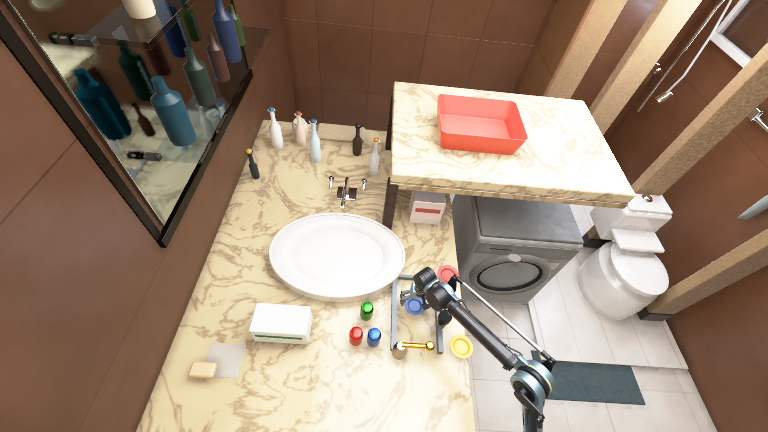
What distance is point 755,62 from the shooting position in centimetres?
179.4

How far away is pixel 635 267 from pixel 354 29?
110.83 inches

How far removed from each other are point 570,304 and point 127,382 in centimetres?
283.2

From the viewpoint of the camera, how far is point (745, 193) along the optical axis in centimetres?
225.2

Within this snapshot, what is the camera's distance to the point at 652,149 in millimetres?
3030

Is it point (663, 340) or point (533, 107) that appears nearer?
point (533, 107)

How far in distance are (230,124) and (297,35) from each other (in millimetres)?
1397

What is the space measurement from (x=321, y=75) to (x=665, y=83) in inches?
117.52

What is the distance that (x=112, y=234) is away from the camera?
3.632 feet

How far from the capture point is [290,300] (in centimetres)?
167.8

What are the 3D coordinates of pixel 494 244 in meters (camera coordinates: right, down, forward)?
(0.663, 0.171, 2.079)

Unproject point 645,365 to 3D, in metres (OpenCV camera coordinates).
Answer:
(1.885, 1.078, 2.498)

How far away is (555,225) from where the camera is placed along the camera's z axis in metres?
2.134

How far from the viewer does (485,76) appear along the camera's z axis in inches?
123.32

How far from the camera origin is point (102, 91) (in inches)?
39.31

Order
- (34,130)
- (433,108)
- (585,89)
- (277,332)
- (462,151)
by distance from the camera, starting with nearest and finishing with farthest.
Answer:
(34,130)
(277,332)
(462,151)
(433,108)
(585,89)

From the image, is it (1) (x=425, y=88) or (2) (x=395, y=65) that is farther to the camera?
(2) (x=395, y=65)

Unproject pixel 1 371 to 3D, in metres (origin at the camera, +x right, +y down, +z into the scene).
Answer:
(-0.877, 0.357, 0.795)

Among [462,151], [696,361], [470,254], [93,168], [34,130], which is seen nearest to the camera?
[34,130]

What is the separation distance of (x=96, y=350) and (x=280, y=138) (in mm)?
1517

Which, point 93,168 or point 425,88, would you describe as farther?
point 425,88

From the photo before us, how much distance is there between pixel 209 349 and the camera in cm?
150.4

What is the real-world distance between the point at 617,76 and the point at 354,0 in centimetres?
200.6
